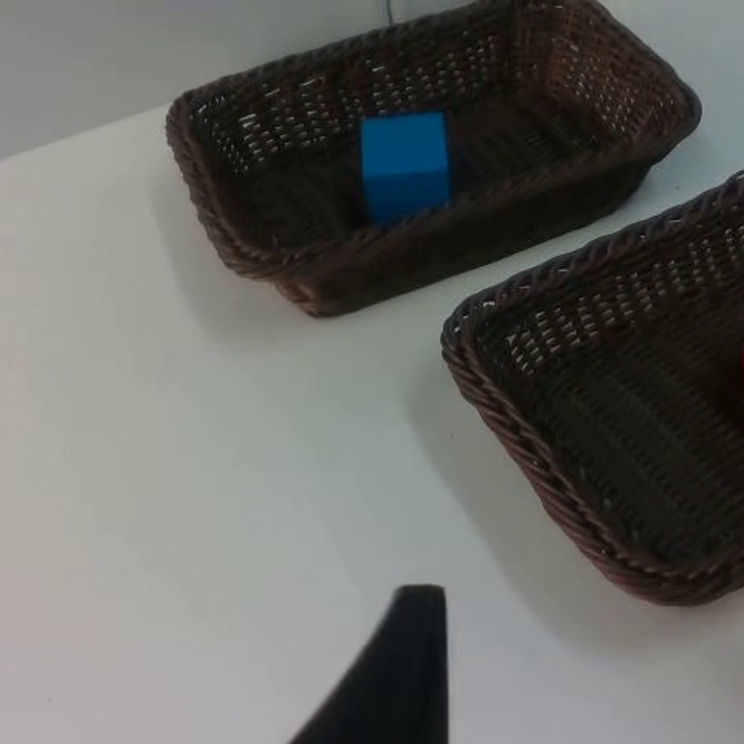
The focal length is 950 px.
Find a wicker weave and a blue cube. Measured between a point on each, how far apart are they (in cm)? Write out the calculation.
Wicker weave: pixel (599, 363), depth ≈ 50.8 cm
Blue cube: pixel (403, 148), depth ≈ 55.2 cm
Gap across the image ≈ 16.6 cm
Depth gap = 55.2 - 50.8 = 4.4 cm
Straight-line distance = sqrt(gap across the image^2 + depth gap^2) = sqrt(16.6^2 + 4.4^2) = 17.2 cm
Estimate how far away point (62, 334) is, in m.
0.572
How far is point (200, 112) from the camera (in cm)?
59.8
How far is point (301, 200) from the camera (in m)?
0.613
